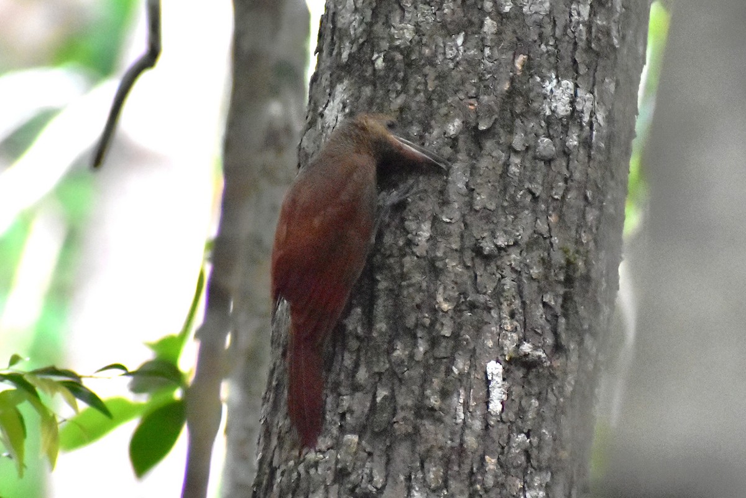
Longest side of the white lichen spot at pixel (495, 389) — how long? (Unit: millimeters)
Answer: About 45 millimeters.
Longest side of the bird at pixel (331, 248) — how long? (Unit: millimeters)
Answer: About 254 millimeters.
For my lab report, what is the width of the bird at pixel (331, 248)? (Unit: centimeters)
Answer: Somewhere near 6.7 centimeters.
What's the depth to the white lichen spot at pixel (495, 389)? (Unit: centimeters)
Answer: That's 90.2 centimeters.
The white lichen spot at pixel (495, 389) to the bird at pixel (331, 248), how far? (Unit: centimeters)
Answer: Roughly 16.0 centimeters.
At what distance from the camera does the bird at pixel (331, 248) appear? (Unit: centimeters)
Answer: 94.1 centimeters from the camera.
